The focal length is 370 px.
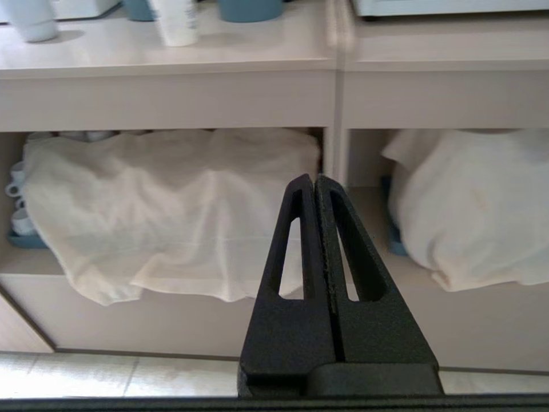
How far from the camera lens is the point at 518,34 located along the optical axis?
20.65 inches

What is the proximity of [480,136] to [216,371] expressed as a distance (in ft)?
3.007

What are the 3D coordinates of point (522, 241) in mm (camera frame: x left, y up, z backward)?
(-512, -74, -754)

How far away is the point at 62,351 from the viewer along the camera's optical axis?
3.822 feet

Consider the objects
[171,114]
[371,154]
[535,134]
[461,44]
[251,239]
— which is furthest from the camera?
[371,154]

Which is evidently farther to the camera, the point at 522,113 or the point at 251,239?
the point at 251,239

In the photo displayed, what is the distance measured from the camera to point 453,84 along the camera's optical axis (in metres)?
0.498

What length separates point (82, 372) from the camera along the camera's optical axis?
1.124 metres

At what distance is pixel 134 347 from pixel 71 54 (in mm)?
835

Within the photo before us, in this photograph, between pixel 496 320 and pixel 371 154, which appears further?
pixel 371 154

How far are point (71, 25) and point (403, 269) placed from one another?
33.03 inches

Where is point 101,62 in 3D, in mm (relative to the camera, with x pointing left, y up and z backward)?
(252, 210, -546)

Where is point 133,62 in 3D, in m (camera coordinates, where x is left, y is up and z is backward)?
(0.202, 0.207, -0.537)

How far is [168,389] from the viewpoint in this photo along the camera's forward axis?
105.9 centimetres

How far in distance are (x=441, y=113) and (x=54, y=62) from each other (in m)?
0.575

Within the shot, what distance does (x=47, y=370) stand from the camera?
1.138 metres

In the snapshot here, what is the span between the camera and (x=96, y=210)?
0.865 meters

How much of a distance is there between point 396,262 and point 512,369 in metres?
0.517

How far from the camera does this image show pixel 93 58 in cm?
56.2

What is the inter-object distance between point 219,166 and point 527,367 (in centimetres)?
97.0

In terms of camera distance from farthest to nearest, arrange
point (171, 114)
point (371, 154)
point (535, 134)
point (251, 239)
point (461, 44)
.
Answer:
1. point (371, 154)
2. point (251, 239)
3. point (535, 134)
4. point (171, 114)
5. point (461, 44)

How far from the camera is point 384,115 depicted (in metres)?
0.544

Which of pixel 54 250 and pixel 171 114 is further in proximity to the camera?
pixel 54 250
